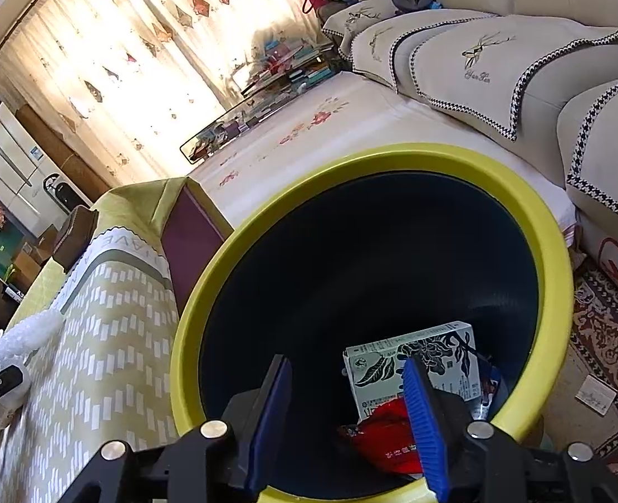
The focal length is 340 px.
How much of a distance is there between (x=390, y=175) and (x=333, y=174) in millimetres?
42

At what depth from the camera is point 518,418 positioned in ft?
0.280

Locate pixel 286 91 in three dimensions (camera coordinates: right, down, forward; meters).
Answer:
(-0.178, -1.117, 2.209)

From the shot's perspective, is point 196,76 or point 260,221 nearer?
point 260,221

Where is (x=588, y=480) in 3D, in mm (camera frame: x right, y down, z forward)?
(60, 49, 43)

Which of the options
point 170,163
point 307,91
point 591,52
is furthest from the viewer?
point 170,163

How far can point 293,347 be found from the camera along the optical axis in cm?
27.5

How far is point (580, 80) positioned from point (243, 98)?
241.5 centimetres

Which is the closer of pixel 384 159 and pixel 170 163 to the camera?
pixel 384 159

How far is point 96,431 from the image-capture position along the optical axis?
0.134m

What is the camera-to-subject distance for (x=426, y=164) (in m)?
0.207

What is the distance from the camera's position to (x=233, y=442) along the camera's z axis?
2.85 inches

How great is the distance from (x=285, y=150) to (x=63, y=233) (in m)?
1.370

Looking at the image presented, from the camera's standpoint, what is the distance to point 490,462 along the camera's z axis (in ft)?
0.182

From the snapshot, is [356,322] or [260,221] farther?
[356,322]

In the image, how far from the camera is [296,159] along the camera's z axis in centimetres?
147.8

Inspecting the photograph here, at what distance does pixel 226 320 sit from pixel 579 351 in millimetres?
771

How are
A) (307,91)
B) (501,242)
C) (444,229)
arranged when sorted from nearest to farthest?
(501,242), (444,229), (307,91)

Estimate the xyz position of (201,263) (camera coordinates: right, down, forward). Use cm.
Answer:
(-17.5, 1.7, 54.0)

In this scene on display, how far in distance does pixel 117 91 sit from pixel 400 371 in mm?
2875

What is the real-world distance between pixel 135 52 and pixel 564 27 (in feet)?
8.864

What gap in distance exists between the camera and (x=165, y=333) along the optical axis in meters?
0.241

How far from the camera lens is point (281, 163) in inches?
60.29
